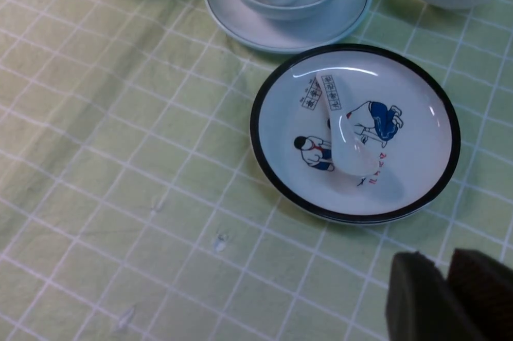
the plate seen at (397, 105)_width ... 18.9 cm
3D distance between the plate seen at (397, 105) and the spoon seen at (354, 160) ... 8.7 cm
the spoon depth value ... 40.8 cm
